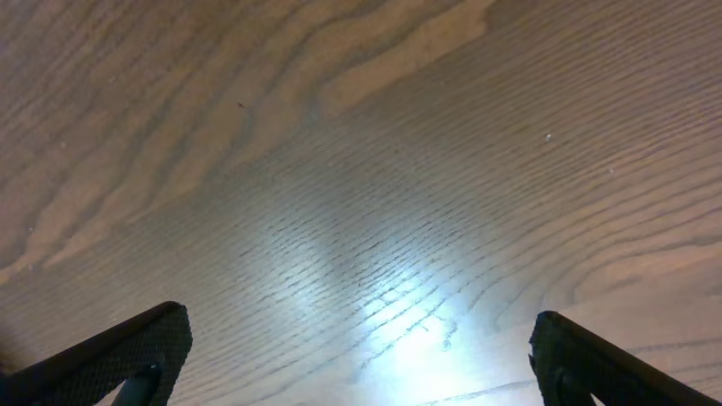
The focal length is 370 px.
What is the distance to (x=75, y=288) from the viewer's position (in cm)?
25.7

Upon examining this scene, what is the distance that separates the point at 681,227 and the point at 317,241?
219 mm

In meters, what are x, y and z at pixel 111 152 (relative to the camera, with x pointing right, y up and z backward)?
(-0.151, 0.030, -0.222)

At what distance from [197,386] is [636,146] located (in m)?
0.34

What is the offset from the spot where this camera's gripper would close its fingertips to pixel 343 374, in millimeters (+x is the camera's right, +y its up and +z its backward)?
(-10, -93, -174)

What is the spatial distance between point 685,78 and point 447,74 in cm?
12.3

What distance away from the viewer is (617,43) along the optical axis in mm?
186

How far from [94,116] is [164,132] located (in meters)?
0.04

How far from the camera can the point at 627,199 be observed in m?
0.21

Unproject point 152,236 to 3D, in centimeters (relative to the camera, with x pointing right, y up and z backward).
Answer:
(-13.5, -2.3, -24.0)

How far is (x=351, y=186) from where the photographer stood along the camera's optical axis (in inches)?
8.67

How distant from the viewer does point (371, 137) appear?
0.688ft

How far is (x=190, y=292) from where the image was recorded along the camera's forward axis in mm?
253

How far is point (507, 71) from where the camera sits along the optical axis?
0.19 meters

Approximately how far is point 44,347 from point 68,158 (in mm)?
160

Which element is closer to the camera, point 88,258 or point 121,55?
point 121,55

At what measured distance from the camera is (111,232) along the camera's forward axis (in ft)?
0.79

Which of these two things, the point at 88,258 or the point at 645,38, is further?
the point at 88,258

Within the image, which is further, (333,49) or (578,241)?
(578,241)

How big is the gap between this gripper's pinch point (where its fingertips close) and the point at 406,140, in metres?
0.14

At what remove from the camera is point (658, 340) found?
0.24m

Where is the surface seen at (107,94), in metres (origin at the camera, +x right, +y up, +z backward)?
(-0.145, 0.062, -0.211)

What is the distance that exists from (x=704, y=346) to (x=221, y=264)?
0.33 metres

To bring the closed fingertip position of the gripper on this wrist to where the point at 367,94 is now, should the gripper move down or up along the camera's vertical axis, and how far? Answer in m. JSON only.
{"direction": "up", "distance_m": 0.094}

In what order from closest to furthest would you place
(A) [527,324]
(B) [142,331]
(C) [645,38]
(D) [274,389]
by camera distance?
(B) [142,331], (C) [645,38], (A) [527,324], (D) [274,389]

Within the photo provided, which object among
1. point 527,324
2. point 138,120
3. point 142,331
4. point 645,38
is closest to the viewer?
point 142,331

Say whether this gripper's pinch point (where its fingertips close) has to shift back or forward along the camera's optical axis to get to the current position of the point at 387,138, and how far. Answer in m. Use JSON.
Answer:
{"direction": "forward", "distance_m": 0.115}
